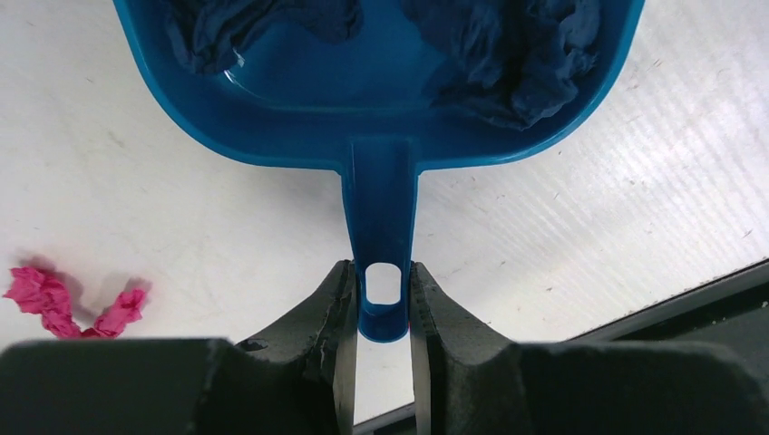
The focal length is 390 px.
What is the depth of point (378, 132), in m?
0.11
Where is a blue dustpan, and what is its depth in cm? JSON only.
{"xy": [321, 106], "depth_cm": 12.2}
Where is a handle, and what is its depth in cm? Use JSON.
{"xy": [380, 171], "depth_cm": 11.0}
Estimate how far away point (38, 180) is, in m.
0.17
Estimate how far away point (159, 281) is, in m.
0.21
